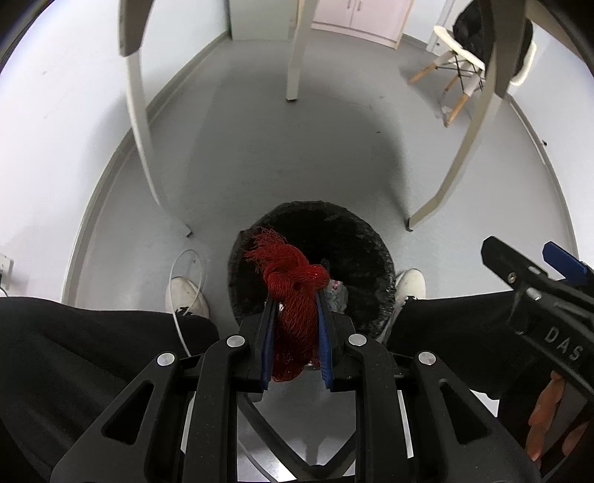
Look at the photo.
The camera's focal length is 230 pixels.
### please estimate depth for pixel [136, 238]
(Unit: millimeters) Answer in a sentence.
The distance between the lens and pixel [136, 238] is 546 mm.

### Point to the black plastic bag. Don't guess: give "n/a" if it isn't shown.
[356, 238]

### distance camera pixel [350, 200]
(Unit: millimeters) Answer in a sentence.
The camera sees pixel [350, 200] at a depth of 636 mm.

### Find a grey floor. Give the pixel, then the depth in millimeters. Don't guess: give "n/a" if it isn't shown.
[297, 156], 676 mm

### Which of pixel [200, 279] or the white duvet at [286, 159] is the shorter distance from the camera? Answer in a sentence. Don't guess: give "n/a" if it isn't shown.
n/a

